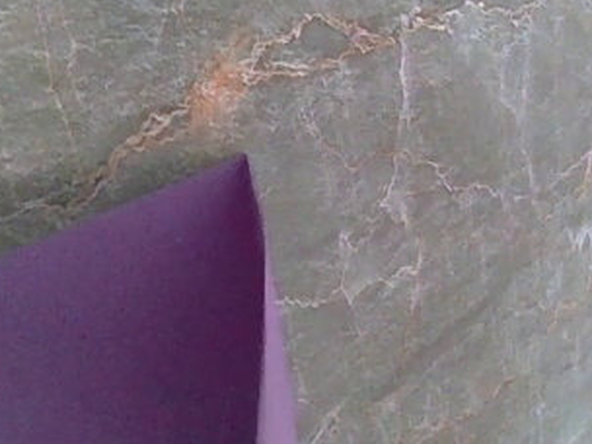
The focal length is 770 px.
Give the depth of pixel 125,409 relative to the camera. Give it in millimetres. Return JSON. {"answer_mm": 125}
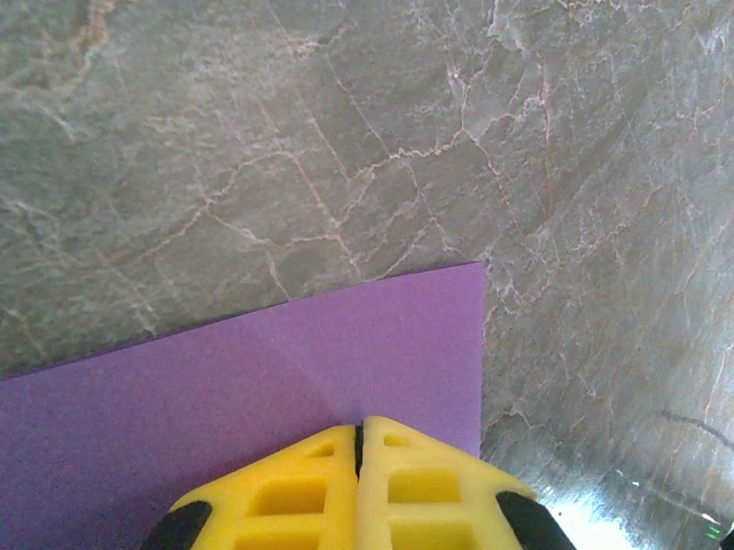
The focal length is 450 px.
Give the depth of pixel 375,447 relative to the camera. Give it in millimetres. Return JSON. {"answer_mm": 77}
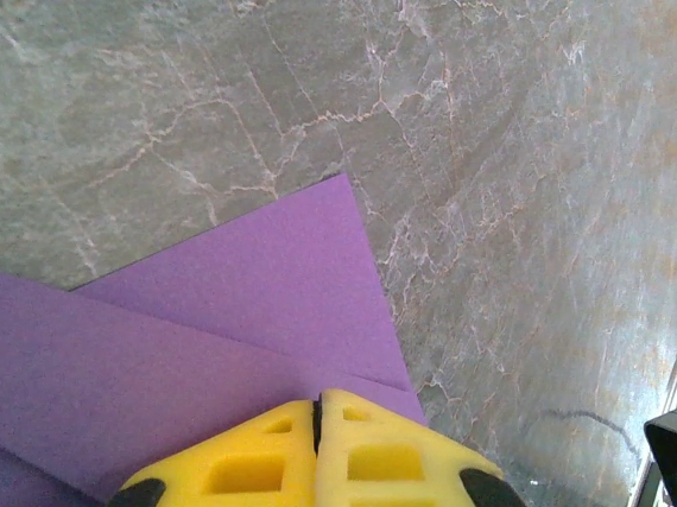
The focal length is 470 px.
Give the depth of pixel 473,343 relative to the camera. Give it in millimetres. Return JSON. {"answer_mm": 155}
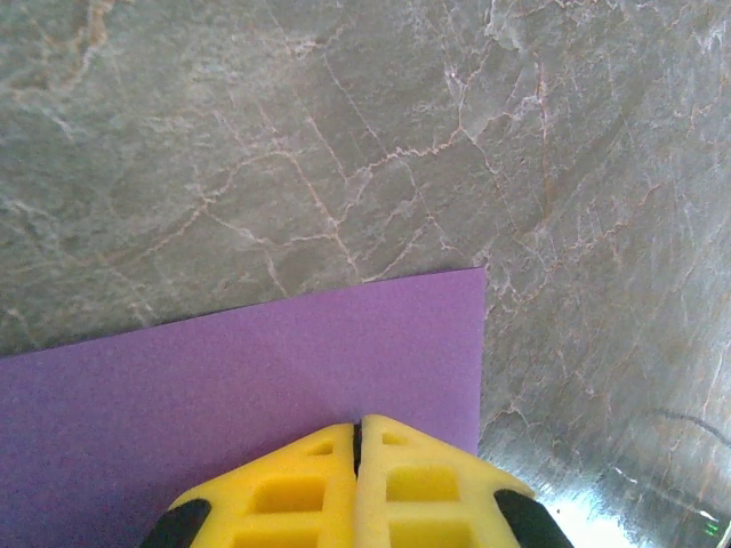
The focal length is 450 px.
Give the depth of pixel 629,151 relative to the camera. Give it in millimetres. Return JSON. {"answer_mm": 152}
